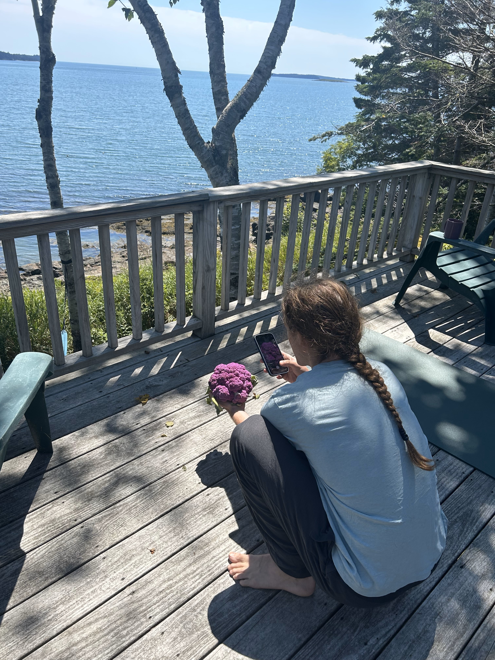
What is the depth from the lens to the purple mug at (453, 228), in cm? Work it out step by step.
Edge pixels: (453, 218), (453, 239)
True span across the view: about 16.7 cm
Span in the image = 239 - 218 = 21 px
Focal length: about 480 px
Depth = focal length * true span / span in the image = 480 * 16.7 / 21 = 381.7 cm
